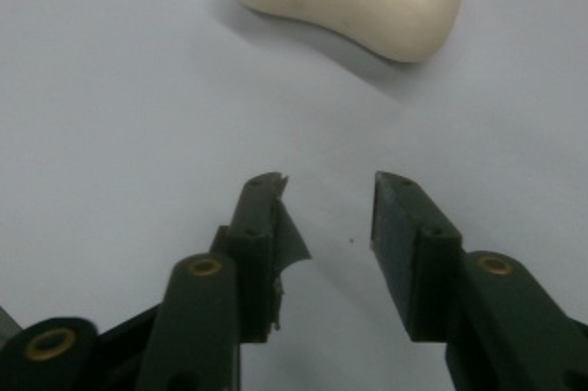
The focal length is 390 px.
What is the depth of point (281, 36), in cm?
17.1
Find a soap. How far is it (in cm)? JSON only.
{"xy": [352, 0], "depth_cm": 14.8}
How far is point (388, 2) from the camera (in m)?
0.144
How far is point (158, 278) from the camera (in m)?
0.141
